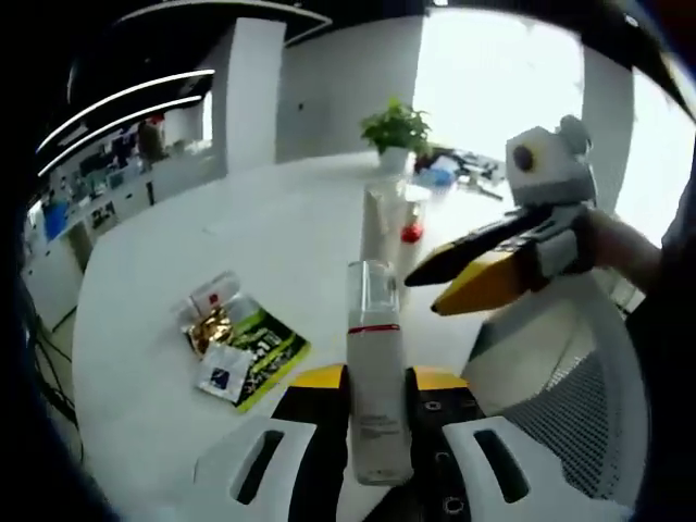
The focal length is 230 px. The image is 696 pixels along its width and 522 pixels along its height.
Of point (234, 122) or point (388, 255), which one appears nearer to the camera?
point (388, 255)

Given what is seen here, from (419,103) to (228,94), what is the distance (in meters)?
2.025

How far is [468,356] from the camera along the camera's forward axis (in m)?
0.253

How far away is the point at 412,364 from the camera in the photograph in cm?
24.6

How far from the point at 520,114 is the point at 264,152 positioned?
2.858 meters

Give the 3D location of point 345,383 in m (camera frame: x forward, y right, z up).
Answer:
(0.097, -0.012, -0.053)

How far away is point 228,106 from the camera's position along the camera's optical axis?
1.647 metres

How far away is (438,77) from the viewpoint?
5.384 feet

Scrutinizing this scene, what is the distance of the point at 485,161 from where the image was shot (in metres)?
1.337

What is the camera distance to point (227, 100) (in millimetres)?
1591

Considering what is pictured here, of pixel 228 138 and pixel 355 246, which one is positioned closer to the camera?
pixel 355 246

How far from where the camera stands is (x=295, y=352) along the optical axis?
23.9 cm

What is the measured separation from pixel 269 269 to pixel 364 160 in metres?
1.103

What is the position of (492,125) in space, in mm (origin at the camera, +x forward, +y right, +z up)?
(1652, 1136, 1337)

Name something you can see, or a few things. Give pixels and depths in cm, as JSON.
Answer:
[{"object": "potted plant", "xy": [394, 128], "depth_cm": 89.6}, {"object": "tube", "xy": [382, 224], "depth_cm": 17.2}, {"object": "slim white bottle", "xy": [375, 364], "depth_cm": 10.3}]

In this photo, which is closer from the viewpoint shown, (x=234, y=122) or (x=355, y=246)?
(x=355, y=246)

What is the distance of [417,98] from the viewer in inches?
73.74

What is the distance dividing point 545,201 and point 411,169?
1060 millimetres
